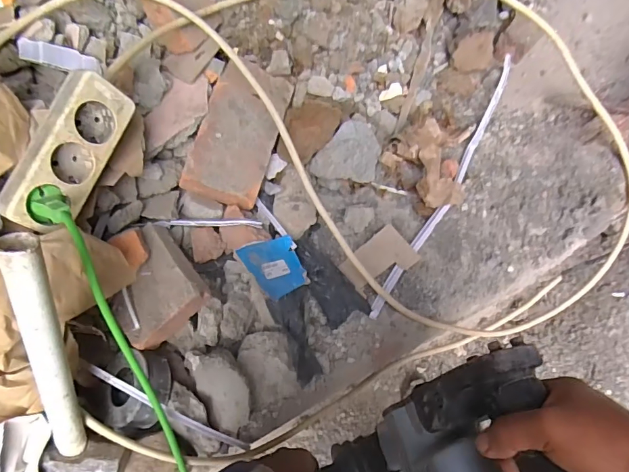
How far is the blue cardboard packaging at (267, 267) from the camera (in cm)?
54.8
